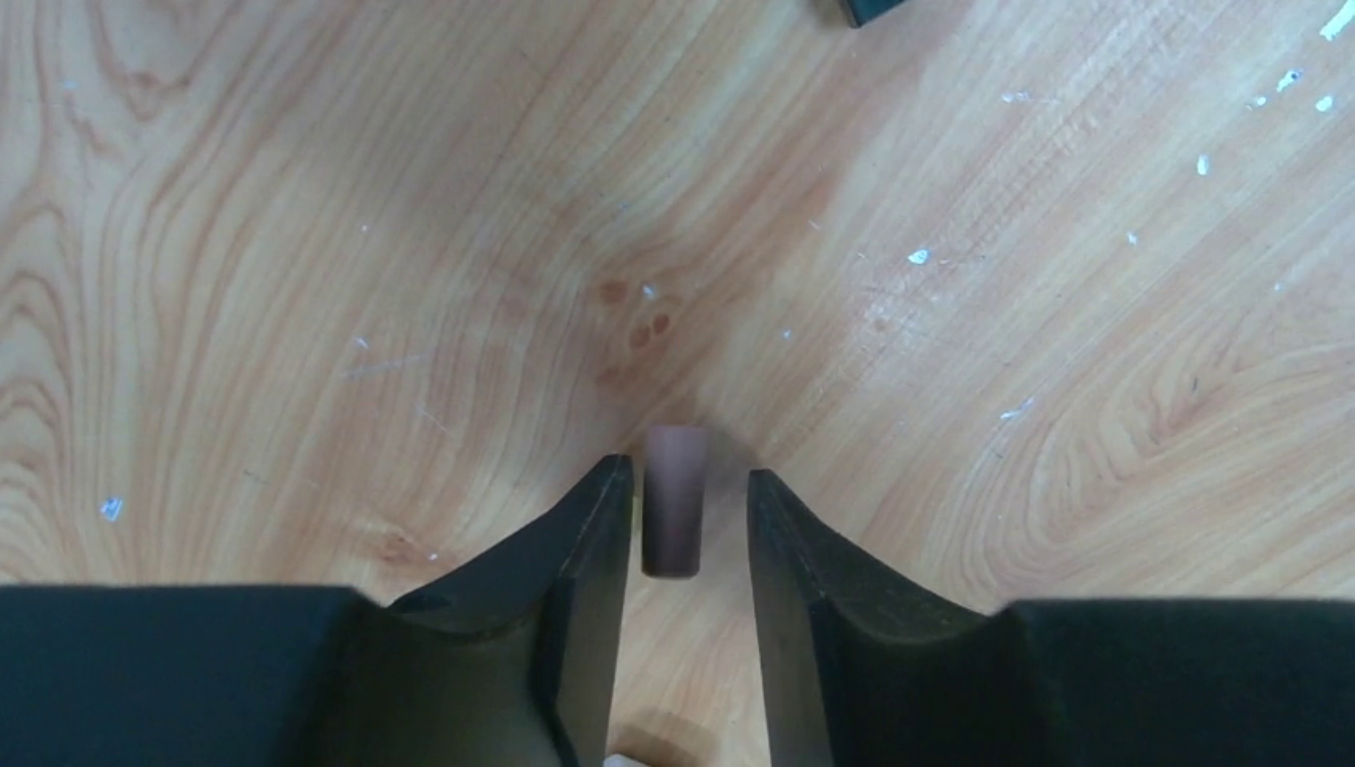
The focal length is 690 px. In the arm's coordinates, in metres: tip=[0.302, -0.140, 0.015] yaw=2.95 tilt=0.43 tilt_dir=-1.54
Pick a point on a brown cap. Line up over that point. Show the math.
Brown cap: pixel (675, 443)
Going straight down, the gripper lands at: (686, 476)
Offset right in the image ≈ -0.003 m
Offset up in the image ≈ 0.009 m
Image right, in the arm's axes = (cos(yaw), sin(yaw)) = (cos(2.95), sin(2.95)) = (-0.982, 0.190)
Image up, in the arm's axes = (-sin(yaw), cos(yaw)) = (-0.190, -0.982)
Move = offset right × image right + offset up × image up = -0.003 × (-0.982, 0.190) + 0.009 × (-0.190, -0.982) = (0.001, -0.009) m
New position = tip + move = (0.302, -0.140) + (0.001, -0.009) = (0.303, -0.149) m
Length of the move = √(0.001² + (-0.009)²) = 0.009 m
Lined up before the move (within 0.02 m)? 0.009 < 0.02, so yes
